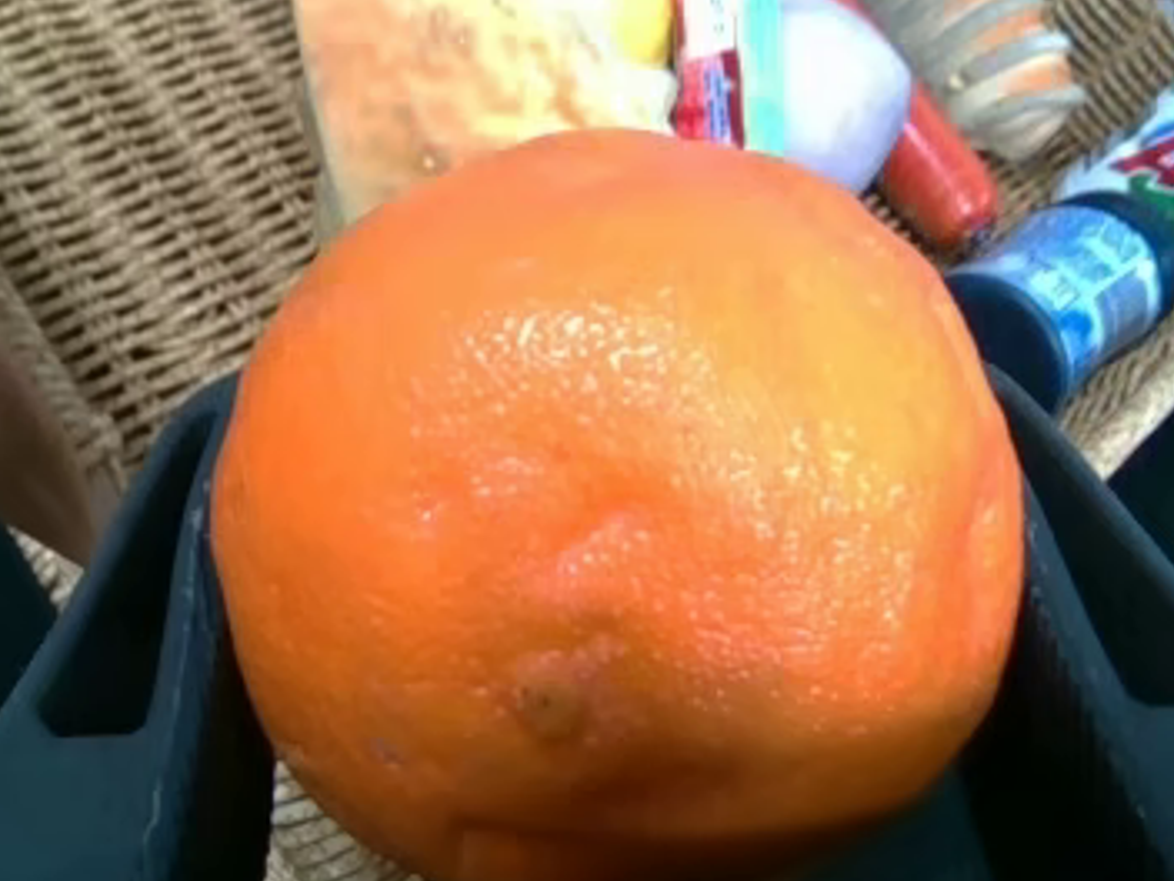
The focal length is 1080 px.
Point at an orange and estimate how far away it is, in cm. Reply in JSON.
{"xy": [618, 515], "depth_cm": 7.0}
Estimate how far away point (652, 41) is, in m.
0.264
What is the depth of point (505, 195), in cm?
8.4
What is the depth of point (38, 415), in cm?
12.1
